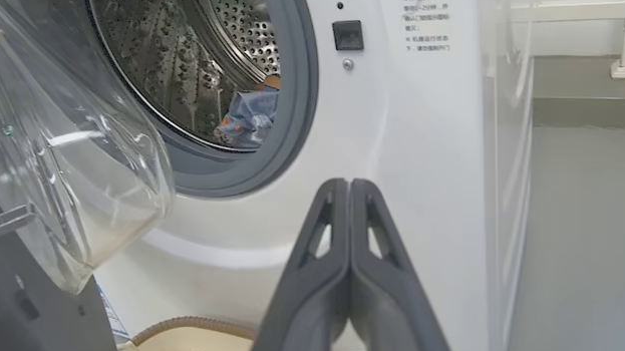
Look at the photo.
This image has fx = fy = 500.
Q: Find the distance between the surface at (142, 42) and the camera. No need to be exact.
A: 0.62 metres.
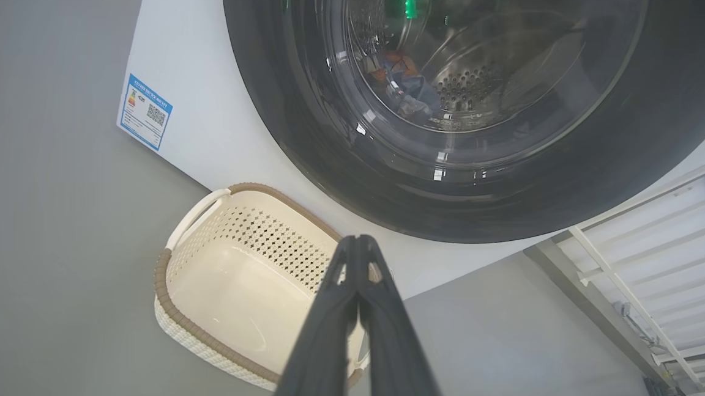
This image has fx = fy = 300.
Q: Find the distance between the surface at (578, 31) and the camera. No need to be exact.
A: 0.26 metres.
